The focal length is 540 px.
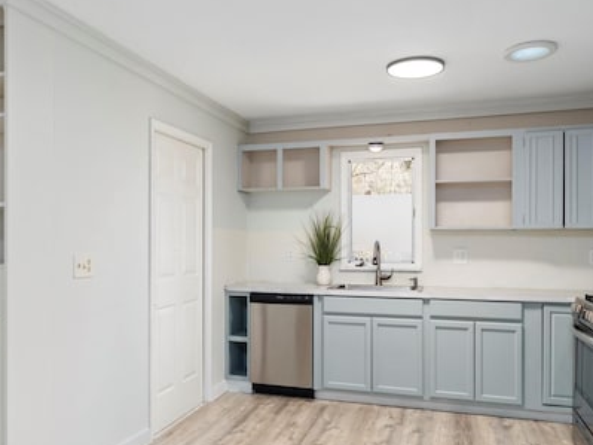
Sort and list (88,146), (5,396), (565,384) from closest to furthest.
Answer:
(5,396)
(88,146)
(565,384)

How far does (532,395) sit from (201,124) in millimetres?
3224

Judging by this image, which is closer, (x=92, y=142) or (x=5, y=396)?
(x=5, y=396)

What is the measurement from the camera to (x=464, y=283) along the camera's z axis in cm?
468

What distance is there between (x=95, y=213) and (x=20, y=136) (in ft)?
2.17

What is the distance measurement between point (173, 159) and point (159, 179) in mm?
254

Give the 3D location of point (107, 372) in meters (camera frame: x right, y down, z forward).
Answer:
(-1.10, 0.87, 3.04)

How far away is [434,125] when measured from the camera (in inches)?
188

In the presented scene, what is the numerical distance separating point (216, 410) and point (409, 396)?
1521 mm

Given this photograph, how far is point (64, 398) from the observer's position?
105 inches

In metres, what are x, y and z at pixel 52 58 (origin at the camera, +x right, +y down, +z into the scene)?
(-1.22, -0.81, 2.65)

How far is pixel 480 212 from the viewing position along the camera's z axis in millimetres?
4659

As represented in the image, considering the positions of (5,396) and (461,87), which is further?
(461,87)

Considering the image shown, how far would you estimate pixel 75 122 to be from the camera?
2.80 m

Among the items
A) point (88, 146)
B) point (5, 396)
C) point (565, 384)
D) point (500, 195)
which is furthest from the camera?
point (500, 195)

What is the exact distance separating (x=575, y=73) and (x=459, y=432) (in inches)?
101

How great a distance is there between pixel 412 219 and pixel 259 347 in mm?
1749

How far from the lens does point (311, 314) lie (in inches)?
174

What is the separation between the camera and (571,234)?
4465 millimetres

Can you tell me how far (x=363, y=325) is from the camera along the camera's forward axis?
14.2 ft

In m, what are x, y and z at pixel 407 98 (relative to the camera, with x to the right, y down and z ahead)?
(0.89, -0.99, 4.43)

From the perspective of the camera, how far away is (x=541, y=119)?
178 inches

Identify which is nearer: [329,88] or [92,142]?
[92,142]
